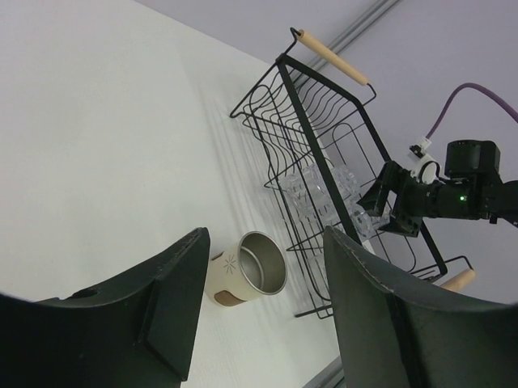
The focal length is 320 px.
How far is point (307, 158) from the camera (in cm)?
75.8
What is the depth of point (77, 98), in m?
0.40
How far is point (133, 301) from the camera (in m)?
0.07
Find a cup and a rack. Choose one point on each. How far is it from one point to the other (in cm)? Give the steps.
Cup: at (235, 267), depth ≈ 35.0 cm
Rack: at (306, 120), depth ≈ 47.6 cm
Difference in the image plane ≈ 21.4 cm
Depth difference = 47.6 − 35.0 = 12.6 cm
Distance = √(difference in the image plane² + depth difference²) = √(21.4² + 12.6²) = 24.8 cm
